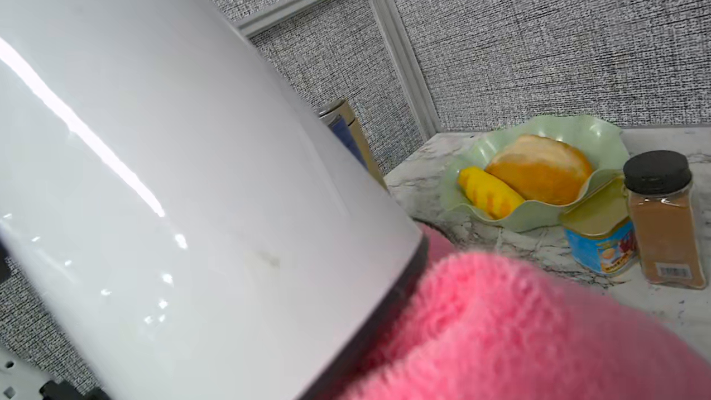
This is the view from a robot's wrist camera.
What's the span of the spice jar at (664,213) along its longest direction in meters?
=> 0.113 m.
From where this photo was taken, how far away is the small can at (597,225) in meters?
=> 0.365 m.
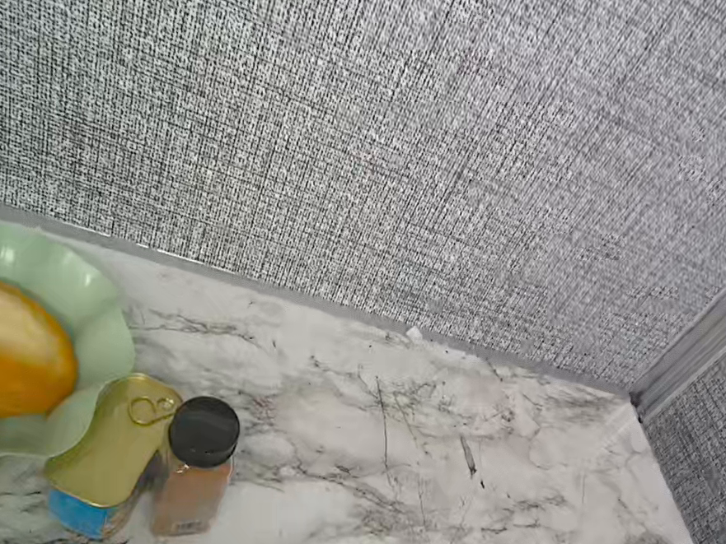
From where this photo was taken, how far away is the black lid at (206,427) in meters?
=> 0.345 m.
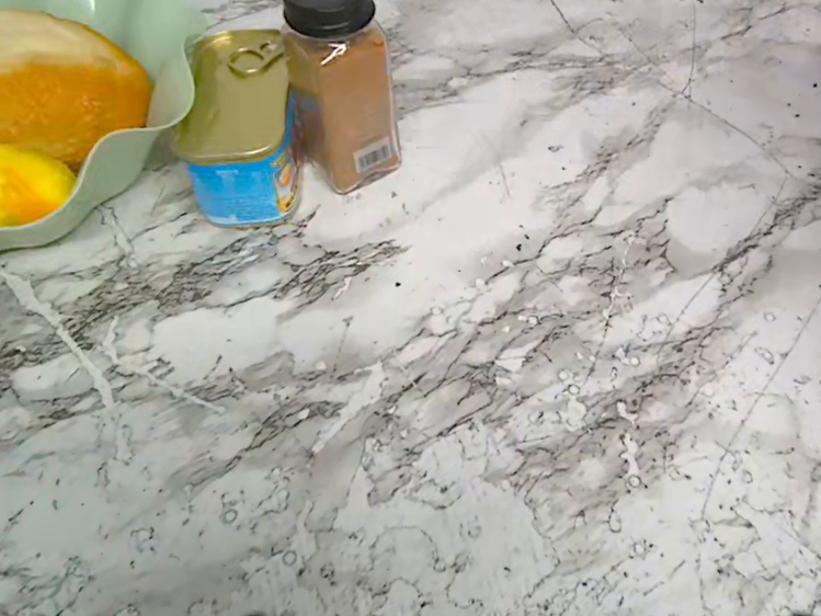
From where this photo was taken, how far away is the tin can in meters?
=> 0.360 m.
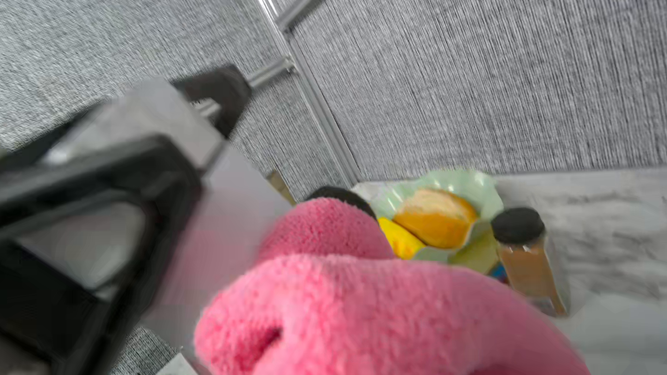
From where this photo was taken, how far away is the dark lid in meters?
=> 0.304 m.
